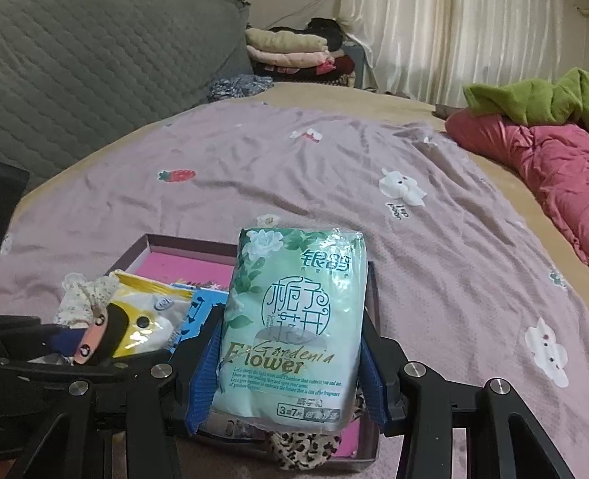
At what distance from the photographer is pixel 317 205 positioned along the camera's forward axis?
1.532 feet

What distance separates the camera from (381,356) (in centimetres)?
8.6

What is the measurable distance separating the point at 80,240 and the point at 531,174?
3.450 ft

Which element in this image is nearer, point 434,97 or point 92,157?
point 92,157

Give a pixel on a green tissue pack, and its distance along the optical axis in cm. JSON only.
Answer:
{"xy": [296, 330], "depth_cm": 9.6}

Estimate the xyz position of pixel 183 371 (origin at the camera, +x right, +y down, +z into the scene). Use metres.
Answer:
(-0.032, 0.039, 0.076)

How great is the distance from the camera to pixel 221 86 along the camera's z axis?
1227 millimetres

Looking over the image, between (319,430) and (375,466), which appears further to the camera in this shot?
(375,466)

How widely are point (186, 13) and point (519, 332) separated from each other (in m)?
1.477

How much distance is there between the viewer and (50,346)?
0.126 m

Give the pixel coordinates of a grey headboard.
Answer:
[58, 63]

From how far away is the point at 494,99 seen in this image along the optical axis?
684 millimetres

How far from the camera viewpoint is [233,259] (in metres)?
0.360

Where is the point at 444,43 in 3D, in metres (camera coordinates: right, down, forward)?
(1.319, -1.707, 1.901)

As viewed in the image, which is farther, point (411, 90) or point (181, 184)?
point (411, 90)

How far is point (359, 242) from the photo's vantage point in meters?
0.115

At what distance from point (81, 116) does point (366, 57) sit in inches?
93.35

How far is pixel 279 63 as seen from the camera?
62.15 inches

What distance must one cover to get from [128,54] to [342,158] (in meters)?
0.780
